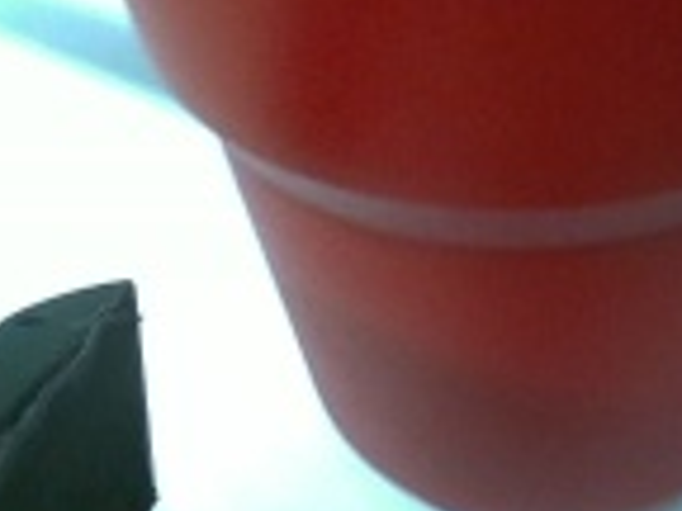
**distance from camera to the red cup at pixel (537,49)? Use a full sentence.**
In camera coordinates, the red cup at pixel (537,49) has a depth of 7.2 cm.

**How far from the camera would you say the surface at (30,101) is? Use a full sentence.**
The picture puts the surface at (30,101) at a depth of 23.0 cm.

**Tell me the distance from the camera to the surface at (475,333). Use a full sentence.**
Looking through the camera, the surface at (475,333) is about 10.4 cm away.

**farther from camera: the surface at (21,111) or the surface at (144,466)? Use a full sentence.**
Of the surface at (21,111) and the surface at (144,466), the camera is farther from the surface at (21,111).

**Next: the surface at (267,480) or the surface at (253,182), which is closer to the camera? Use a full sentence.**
Between the surface at (267,480) and the surface at (253,182), the one more in the foreground is the surface at (253,182).

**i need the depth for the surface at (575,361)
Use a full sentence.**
In camera coordinates, the surface at (575,361) has a depth of 10.6 cm.

